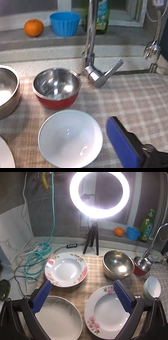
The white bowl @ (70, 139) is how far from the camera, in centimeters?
It's roughly 26.9 centimetres from the lens.
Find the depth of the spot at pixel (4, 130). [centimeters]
Roughly 27.2 centimetres.
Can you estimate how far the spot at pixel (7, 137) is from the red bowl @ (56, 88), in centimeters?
That's roughly 17.1 centimetres.
